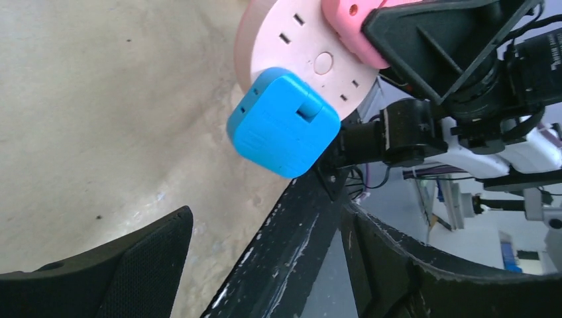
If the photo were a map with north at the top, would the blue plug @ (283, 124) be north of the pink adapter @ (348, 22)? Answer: No
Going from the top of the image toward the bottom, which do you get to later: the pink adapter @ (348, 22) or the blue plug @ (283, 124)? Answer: The blue plug
